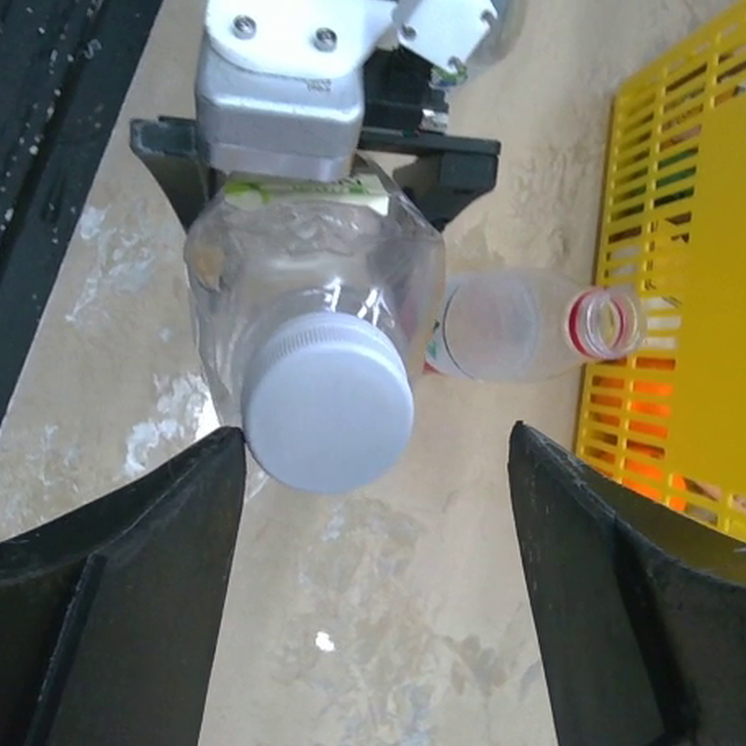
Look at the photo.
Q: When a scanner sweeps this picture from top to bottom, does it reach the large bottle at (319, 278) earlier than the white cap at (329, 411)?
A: Yes
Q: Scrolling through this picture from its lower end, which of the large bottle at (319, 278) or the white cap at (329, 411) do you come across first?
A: The white cap
